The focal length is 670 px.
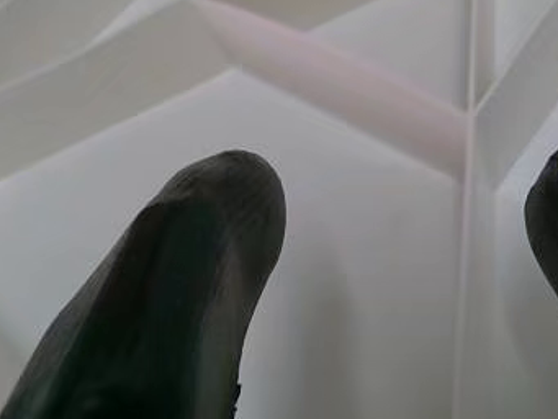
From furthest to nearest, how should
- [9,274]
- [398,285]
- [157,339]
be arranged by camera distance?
[9,274]
[398,285]
[157,339]

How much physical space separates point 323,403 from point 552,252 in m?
0.059

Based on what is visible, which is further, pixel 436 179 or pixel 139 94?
pixel 139 94

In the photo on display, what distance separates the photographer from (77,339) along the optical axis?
0.219ft

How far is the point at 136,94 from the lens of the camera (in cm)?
19.6

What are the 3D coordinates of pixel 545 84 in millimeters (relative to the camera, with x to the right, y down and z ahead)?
(59, -27, 139)

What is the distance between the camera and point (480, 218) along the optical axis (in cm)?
13.2

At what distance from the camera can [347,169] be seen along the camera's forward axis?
0.517 feet

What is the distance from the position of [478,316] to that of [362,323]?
0.081ft

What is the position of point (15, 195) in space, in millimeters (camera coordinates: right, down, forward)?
(-77, -5, 204)

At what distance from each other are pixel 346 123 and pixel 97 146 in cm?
7.9

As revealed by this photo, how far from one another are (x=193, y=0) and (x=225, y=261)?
0.123 meters

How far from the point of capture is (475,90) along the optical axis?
0.489 feet

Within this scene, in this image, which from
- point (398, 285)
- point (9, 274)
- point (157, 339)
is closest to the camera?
point (157, 339)

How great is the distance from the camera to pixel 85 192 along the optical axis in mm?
194

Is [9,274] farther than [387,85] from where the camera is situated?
Yes

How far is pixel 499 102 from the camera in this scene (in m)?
0.132

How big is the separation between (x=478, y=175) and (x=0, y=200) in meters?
0.143

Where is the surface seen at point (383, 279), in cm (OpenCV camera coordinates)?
(2.2, 1.4, 13.9)

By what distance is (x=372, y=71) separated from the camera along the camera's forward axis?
0.145 m

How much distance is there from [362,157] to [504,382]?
6.2cm

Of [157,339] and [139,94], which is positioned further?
[139,94]

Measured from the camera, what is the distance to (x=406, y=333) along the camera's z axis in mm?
131
